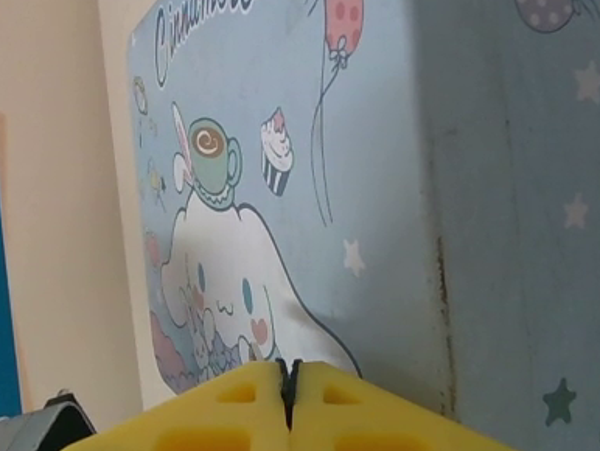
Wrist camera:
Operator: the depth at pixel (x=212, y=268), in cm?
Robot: 16.6 centimetres.
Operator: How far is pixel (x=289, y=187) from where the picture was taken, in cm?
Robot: 12.0 centimetres.
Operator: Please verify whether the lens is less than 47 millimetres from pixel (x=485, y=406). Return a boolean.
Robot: False
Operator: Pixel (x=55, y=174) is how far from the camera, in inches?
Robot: 29.3 inches.
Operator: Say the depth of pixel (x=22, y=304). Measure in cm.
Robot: 72.7 centimetres.
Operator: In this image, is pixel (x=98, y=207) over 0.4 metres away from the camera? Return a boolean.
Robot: True
